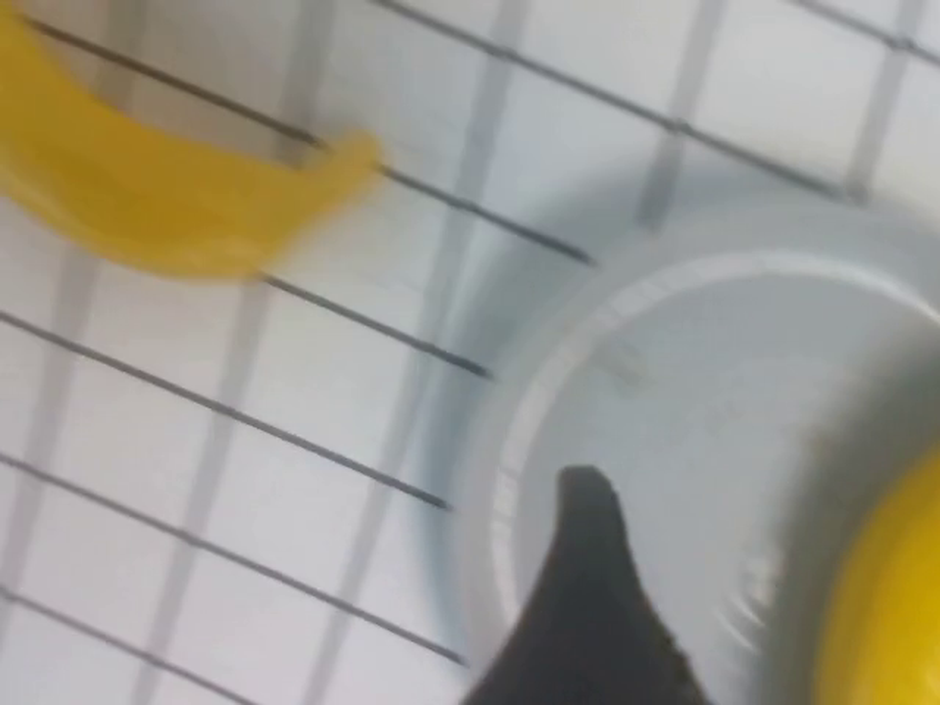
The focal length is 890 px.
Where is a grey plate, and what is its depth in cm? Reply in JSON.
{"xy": [736, 370], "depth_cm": 25.3}
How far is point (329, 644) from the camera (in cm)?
27.4
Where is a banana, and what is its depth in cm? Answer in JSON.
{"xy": [162, 204], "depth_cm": 25.3}
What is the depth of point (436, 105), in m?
0.26
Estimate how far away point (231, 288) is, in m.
0.27
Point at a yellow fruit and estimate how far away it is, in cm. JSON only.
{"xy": [879, 657], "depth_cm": 23.6}
